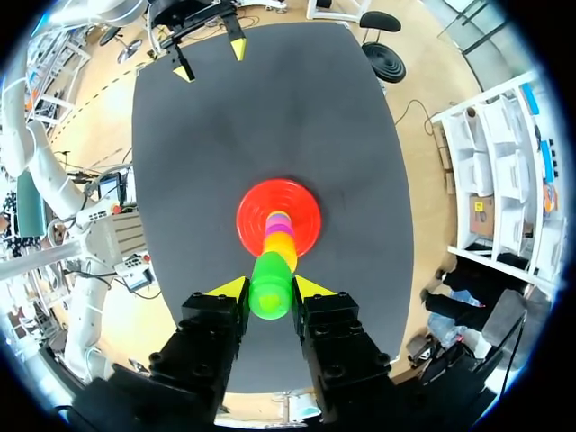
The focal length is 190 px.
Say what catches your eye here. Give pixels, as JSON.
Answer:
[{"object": "green cylinder", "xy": [269, 301]}]

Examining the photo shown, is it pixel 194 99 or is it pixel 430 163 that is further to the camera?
pixel 430 163

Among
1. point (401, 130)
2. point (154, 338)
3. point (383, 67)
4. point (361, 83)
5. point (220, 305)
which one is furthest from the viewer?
point (154, 338)

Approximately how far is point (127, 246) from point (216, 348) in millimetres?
692

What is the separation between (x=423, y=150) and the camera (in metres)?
1.064

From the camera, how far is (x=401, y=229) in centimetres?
38.6

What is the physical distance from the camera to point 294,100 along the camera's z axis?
0.372 meters

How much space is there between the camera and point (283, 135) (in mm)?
380

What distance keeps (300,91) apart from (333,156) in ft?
0.557

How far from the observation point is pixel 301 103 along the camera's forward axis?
1.223 feet

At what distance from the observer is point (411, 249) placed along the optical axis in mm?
388

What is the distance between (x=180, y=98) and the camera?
14.87 inches

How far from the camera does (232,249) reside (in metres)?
0.402

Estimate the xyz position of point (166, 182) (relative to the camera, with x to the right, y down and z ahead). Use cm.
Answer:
(-26.5, -6.7, 39.6)

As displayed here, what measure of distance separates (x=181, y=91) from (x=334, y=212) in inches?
19.06

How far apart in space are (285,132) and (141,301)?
182.2 cm

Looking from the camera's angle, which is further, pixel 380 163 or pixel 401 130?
pixel 401 130

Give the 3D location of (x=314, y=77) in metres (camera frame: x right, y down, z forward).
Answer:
(0.088, -0.314, 0.365)
